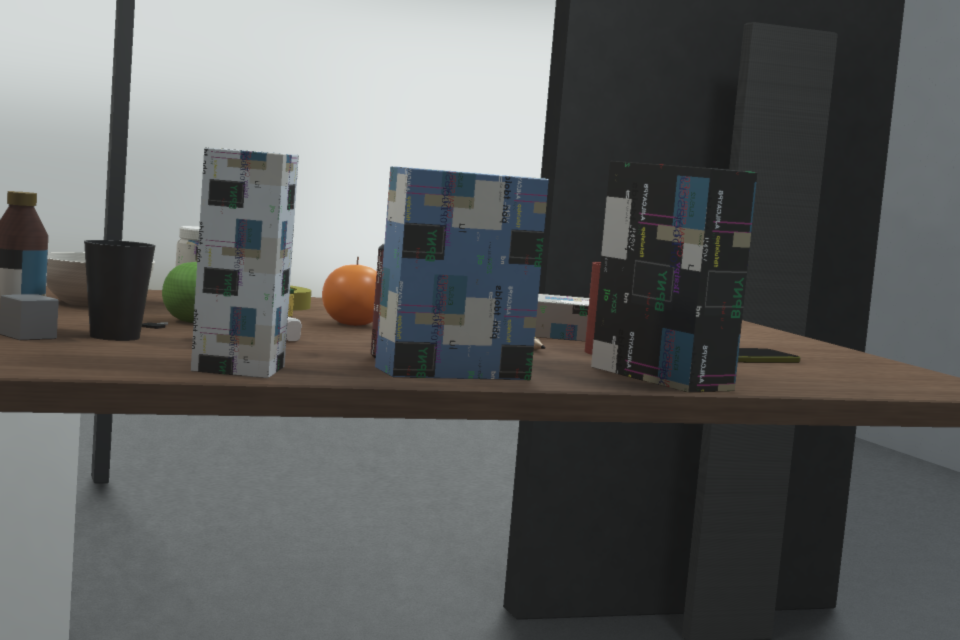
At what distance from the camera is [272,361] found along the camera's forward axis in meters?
1.346

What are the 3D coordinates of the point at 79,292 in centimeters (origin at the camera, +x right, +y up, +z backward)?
(-48.2, 3.3, -171.8)

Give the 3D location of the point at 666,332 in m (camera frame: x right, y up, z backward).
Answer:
(0.195, -0.013, -1.488)

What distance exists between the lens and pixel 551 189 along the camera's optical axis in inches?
120.69

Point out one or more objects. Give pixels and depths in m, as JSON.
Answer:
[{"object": "bottle", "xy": [22, 247], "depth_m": 1.482}]

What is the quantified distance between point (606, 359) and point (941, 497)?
11.804 feet

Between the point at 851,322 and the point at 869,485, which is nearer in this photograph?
the point at 851,322

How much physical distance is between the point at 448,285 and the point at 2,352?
431 millimetres

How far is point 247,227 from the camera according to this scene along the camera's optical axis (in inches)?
51.98

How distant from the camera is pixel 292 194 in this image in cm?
137.0

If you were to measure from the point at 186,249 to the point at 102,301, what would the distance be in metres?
0.357

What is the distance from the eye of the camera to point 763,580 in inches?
123.69

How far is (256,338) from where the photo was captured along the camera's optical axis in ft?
4.366

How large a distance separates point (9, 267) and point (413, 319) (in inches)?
17.12

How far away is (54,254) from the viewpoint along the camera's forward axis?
180.0 centimetres

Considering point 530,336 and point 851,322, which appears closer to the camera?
point 530,336

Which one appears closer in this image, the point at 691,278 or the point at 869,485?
the point at 691,278

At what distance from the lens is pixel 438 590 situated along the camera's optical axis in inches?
131.10
